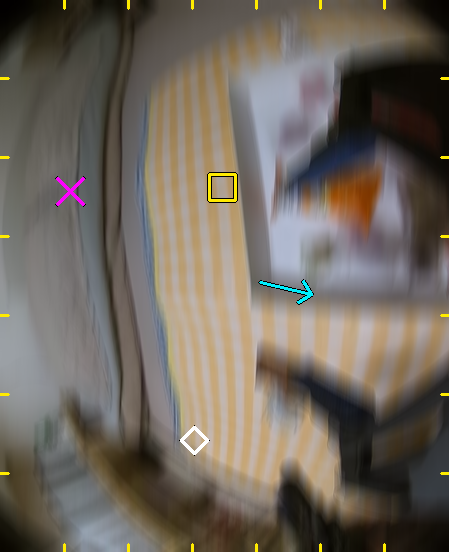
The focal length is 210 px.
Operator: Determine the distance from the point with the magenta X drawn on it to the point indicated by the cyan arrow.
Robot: 70 cm
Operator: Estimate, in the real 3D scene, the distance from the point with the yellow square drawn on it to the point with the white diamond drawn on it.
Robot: 59 cm
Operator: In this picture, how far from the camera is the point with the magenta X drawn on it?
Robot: 48 cm
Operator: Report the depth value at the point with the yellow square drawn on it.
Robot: 30 cm
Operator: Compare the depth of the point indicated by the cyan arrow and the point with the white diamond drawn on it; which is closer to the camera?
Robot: the point indicated by the cyan arrow
